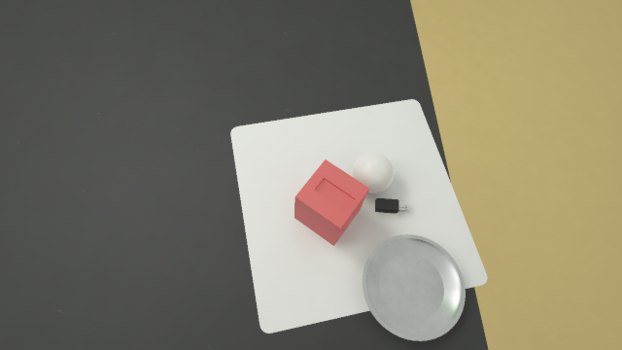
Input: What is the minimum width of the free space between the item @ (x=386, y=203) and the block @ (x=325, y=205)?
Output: 0.022 metres.
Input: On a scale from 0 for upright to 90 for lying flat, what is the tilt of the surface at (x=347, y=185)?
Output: 89 degrees.
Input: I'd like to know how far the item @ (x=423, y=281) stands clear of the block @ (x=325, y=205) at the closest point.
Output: 0.045 metres.
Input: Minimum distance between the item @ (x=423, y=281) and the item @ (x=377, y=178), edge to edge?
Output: 0.063 metres.
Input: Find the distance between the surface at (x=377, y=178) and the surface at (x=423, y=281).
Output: 0.147 metres.
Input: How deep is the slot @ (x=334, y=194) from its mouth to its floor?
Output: 0.003 metres.
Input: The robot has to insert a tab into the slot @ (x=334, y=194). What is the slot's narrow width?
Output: 0.020 metres.
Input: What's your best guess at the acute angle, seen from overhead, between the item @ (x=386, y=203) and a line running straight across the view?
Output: 4 degrees.
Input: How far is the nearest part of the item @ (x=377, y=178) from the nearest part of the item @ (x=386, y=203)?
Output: 0.008 metres.
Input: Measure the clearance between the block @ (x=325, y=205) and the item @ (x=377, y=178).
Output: 0.019 metres.
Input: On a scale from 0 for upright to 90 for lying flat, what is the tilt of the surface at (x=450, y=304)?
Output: 64 degrees.
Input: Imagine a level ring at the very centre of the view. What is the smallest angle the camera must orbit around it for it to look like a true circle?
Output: 25 degrees.
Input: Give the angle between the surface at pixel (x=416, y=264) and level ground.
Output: 0 degrees.
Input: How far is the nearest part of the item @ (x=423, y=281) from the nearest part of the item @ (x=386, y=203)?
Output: 0.034 metres.
